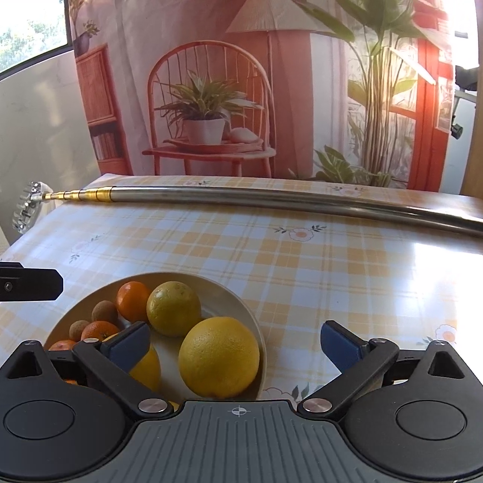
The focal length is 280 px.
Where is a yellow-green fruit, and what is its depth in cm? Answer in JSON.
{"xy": [218, 357], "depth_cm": 17.1}
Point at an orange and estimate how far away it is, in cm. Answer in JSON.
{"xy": [133, 294], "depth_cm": 23.4}
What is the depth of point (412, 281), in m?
0.276
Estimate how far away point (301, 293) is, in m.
0.285
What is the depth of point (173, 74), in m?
0.735
